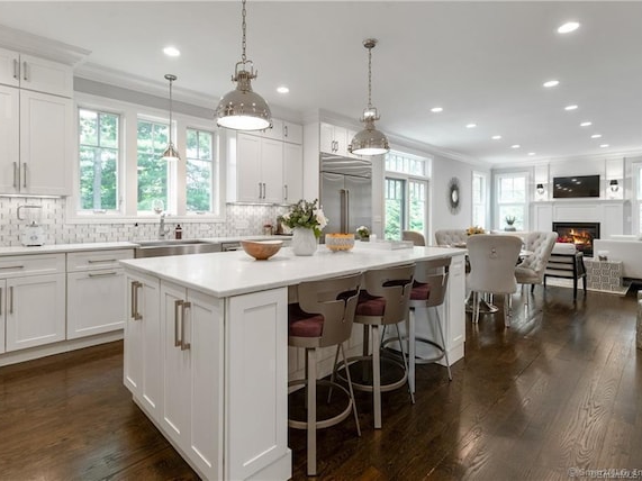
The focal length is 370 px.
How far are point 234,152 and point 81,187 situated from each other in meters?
1.90

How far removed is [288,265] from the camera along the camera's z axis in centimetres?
218

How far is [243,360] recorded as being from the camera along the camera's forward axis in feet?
5.08

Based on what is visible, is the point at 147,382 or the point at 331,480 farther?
the point at 147,382

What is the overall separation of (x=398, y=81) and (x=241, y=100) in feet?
8.93

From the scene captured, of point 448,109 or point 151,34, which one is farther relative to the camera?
point 448,109

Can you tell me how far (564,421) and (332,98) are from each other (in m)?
4.28

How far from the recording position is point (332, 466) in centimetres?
178

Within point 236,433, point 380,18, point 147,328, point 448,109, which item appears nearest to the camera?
point 236,433

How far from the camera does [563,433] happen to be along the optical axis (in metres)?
2.04

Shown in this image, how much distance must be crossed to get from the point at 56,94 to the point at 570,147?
31.6 ft

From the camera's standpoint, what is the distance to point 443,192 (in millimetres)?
8864

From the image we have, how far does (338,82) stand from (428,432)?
3747mm

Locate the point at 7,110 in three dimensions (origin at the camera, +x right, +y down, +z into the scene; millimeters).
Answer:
(-2727, -1130, 3226)

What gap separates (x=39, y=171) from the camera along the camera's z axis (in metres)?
3.44

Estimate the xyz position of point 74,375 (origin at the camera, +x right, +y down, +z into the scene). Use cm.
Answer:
(-190, 105, 286)

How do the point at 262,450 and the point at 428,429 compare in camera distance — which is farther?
the point at 428,429

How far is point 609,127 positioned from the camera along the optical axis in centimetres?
646

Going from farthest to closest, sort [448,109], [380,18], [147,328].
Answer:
[448,109] > [380,18] > [147,328]

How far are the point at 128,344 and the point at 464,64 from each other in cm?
398

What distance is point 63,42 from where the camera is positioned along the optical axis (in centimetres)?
333

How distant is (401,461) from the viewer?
5.97 feet

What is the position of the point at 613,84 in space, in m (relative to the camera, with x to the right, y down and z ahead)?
(3.52, -1.87, 4.35)
